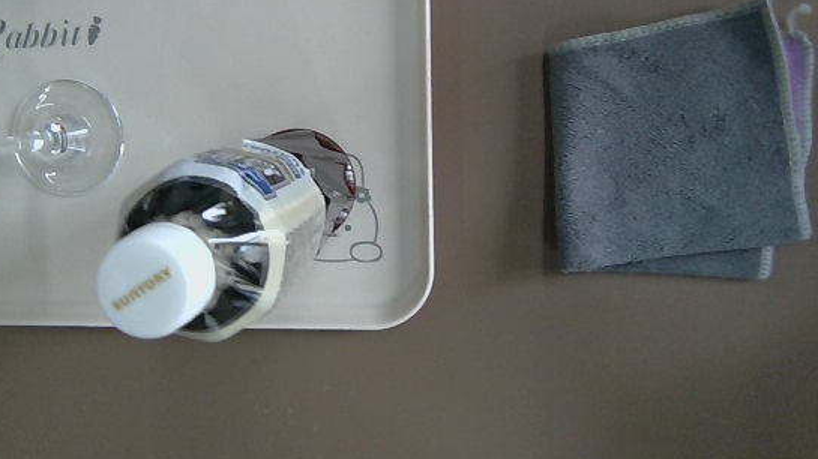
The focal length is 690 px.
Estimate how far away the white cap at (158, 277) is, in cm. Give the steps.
Actual size ≈ 3.6 cm
Opposite edges: (107, 316), (204, 243)
Size in pixels = sqrt((204 - 107)^2 + (316 - 243)^2) = 121 px
Distance from the camera = focal length * actual size / size in pixels = 690 * 3.6 / 121 = 20.5 cm
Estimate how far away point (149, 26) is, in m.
0.397
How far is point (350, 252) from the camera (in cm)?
39.2
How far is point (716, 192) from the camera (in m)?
0.350
